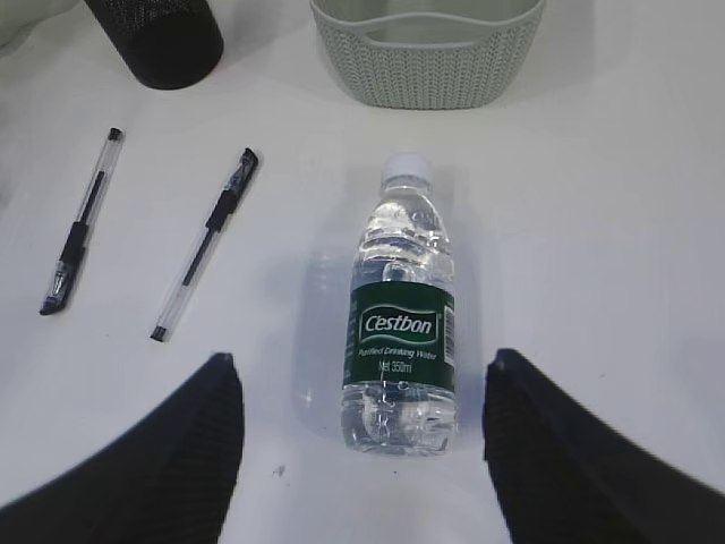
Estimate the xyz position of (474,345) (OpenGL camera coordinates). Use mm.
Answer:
(66, -57, -335)

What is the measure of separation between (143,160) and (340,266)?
180mm

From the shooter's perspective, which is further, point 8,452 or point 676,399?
point 8,452

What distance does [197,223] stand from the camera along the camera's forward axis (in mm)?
394

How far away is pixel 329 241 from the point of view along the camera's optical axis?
1.233 ft

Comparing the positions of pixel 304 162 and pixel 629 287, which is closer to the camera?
pixel 629 287

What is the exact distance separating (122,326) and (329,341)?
0.452 ft

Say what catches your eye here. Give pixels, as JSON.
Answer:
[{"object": "water bottle", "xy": [402, 312]}]

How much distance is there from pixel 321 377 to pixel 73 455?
154 millimetres

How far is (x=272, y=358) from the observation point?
0.346 meters

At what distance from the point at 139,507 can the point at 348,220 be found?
317 mm

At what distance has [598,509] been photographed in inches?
2.65

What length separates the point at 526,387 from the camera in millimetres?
98

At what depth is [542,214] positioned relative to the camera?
1.203 ft

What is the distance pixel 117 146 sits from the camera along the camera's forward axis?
16.99 inches

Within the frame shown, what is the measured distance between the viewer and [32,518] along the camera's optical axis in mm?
64

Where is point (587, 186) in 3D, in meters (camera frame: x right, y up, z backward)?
(0.148, 0.043, -0.371)

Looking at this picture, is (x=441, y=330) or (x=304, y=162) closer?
(x=441, y=330)
